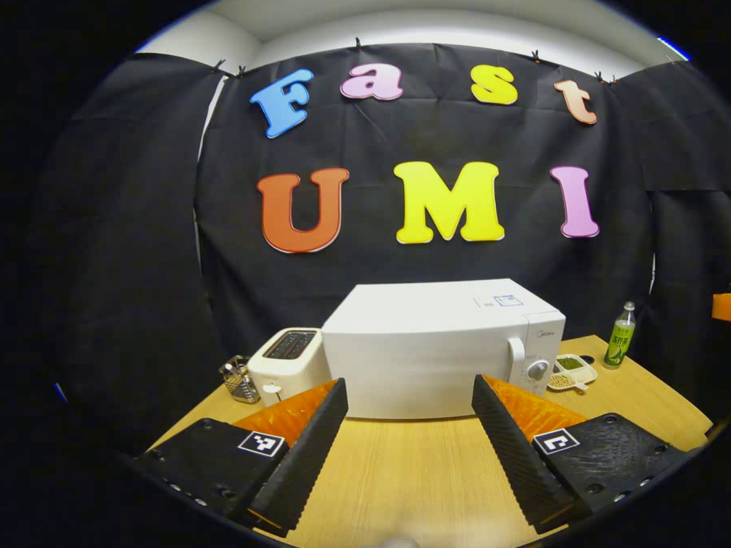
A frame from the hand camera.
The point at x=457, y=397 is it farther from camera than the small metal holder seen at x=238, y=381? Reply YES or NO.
NO.
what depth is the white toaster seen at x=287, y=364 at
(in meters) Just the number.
0.428
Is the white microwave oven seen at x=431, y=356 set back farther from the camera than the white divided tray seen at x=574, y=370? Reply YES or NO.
NO.
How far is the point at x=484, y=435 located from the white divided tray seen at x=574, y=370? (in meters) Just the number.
0.321
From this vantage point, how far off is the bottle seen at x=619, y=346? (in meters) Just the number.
0.374
